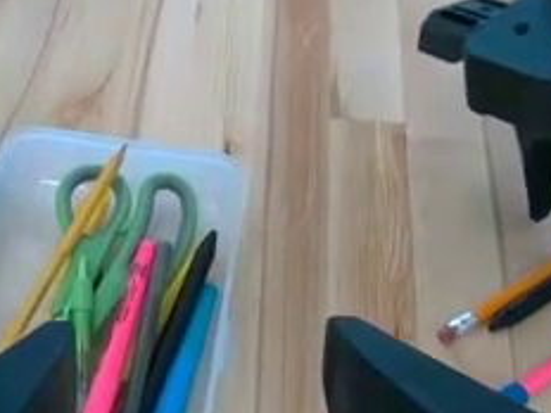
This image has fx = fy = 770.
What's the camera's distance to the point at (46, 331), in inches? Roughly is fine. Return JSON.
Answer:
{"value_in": 4}
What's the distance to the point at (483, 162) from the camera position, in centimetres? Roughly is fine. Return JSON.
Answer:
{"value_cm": 47}
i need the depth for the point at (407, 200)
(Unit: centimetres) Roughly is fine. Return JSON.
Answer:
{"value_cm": 44}
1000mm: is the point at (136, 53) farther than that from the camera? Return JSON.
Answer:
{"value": false}
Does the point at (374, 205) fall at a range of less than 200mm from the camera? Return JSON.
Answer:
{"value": false}
